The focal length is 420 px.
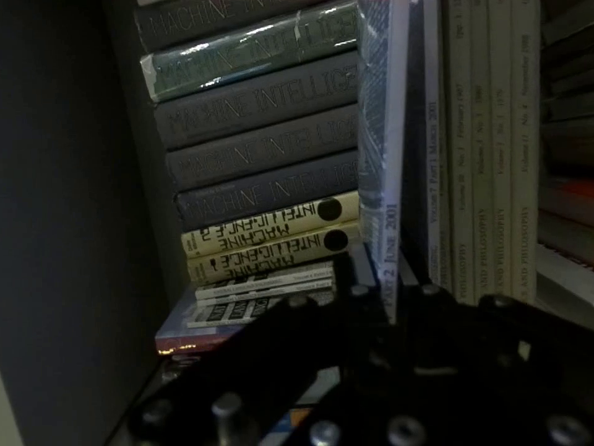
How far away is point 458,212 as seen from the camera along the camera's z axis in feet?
0.73

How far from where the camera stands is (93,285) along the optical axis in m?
0.43

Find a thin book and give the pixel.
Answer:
(388,154)

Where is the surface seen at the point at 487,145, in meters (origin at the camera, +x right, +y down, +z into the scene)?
(0.096, -0.039, 0.215)

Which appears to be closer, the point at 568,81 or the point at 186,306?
the point at 186,306

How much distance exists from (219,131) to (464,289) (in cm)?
25.7

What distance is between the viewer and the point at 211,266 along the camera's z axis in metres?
0.42

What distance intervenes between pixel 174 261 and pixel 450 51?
489mm

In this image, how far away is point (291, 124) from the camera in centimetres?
38.4

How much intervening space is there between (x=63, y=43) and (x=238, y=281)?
0.30 meters

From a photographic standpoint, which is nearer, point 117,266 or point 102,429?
point 102,429

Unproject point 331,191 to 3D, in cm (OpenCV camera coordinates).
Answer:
(3.3, -2.9, 40.0)

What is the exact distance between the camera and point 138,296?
527mm

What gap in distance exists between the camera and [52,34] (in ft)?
1.36

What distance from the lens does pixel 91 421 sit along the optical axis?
40.1 cm

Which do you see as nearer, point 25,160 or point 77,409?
point 25,160

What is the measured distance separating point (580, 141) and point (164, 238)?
517 millimetres

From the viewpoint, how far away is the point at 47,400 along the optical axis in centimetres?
34.8
